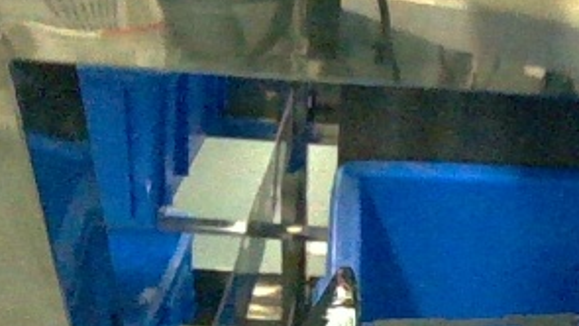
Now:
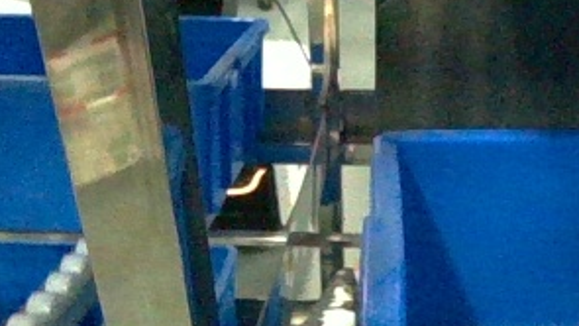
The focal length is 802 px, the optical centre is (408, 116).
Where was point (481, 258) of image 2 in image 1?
[445, 295]
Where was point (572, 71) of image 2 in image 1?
[556, 107]
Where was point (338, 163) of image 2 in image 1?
[305, 140]
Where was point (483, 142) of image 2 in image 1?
[454, 179]
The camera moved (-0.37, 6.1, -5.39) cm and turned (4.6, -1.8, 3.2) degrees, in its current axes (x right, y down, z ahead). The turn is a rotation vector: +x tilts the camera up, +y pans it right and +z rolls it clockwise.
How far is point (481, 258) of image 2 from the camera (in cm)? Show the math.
Match in image 1: (445, 295)
Lens distortion: small
Without the rotation = (445, 295) rotated by (-4.6, 1.8, -3.2) degrees = (483, 361)
Shift in y = 361 - 258 = 103 px
Pixels from centre = 361 - 116 = 245 px
Depth = (focal length * move down - pixels from centre * move ahead) / shift = (802 * 6.1 - 245 * (-5.39)) / 103 = (4892.2 - (-1320.55)) / 103 = 6212.75 / 103 = 60.3 cm
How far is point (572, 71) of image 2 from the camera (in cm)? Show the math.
Match in image 1: (556, 107)
Lens distortion: small
Without the rotation = (556, 107) rotated by (-4.6, 1.8, -3.2) degrees = (584, 163)
Shift in y = 163 - 71 = 92 px
Pixels from centre = 163 - 116 = 47 px
Depth = (focal length * move down - pixels from centre * move ahead) / shift = (802 * 6.1 - 47 * (-5.39)) / 92 = (4892.2 - (-253.33)) / 92 = 5145.53 / 92 = 55.9 cm
